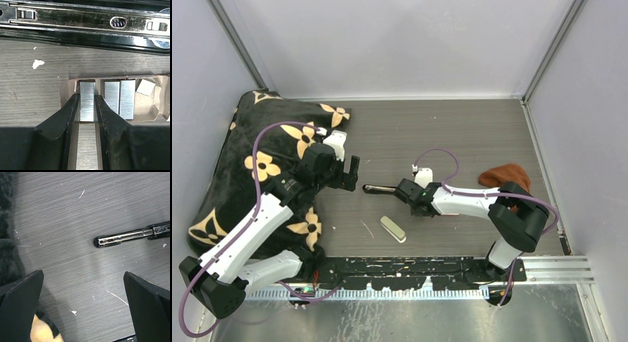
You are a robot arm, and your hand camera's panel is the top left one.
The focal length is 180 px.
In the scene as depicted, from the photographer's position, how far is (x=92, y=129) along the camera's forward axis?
0.549ft

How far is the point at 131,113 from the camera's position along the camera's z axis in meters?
0.153

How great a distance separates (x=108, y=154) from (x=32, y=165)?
0.025 m

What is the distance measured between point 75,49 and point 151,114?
89 millimetres

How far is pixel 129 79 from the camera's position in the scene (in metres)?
0.144

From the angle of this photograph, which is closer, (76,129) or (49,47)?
(76,129)

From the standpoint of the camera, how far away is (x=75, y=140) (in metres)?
0.103

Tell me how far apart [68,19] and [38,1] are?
2.0 cm

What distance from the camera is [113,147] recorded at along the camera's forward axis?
48 millimetres

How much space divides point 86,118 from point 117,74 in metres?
0.046

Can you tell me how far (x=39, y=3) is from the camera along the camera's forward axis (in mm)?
103

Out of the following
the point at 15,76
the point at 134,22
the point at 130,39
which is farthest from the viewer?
the point at 15,76

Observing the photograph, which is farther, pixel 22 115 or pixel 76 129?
pixel 22 115

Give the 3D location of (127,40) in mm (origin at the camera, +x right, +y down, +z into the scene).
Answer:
(31, -33, 128)

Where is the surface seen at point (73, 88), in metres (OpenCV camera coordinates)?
(-0.010, 0.003, 0.148)

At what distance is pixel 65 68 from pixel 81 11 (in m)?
0.053

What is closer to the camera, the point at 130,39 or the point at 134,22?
the point at 134,22

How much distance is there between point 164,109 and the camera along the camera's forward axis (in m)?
0.154

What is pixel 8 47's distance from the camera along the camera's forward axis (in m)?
0.139

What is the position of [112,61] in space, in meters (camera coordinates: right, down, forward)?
(0.023, -0.019, 0.143)

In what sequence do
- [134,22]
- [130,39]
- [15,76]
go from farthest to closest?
[15,76] → [130,39] → [134,22]

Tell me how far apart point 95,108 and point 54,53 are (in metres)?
0.054

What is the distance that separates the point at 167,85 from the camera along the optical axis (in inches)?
5.71
